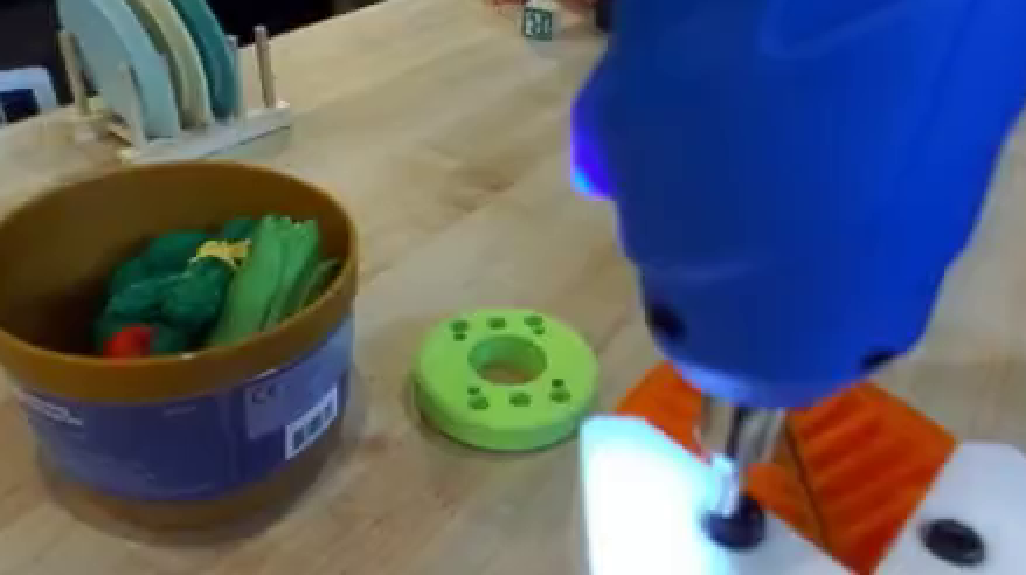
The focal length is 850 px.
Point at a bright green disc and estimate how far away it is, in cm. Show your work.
Location: (508, 363)
Edges: (414, 379), (594, 379)
Size in pixels = 594 - 414 = 180 px
Real size ≈ 8.5 cm
Distance = focal length · real size / size in pixels = 850 · 8.5 / 180 = 40.1 cm
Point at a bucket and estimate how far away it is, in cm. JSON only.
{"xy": [181, 433], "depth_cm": 29.1}
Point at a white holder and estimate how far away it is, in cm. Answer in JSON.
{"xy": [216, 136], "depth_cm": 58.4}
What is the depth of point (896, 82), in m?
0.101
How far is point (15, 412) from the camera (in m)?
0.381
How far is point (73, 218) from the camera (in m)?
0.356
